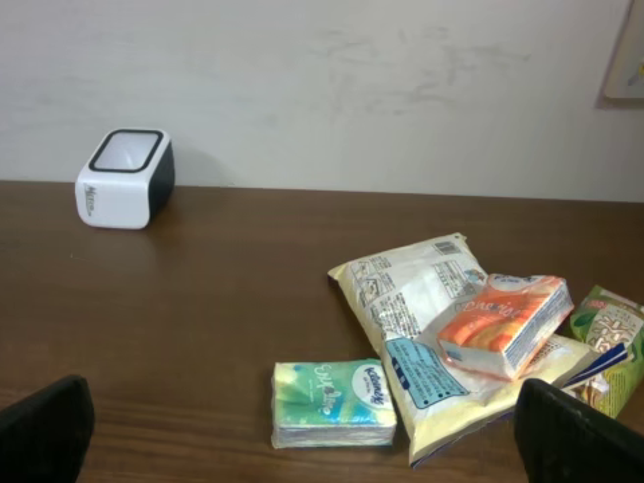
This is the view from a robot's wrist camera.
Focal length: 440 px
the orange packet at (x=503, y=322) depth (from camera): 26 cm
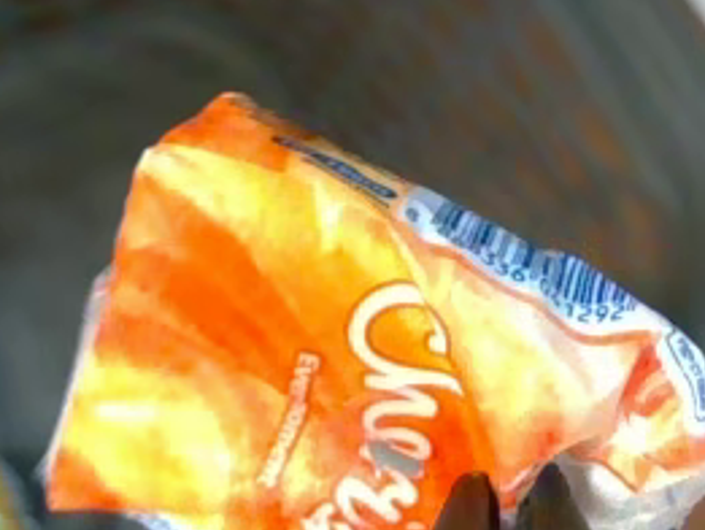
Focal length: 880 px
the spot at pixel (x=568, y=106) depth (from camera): 56 cm
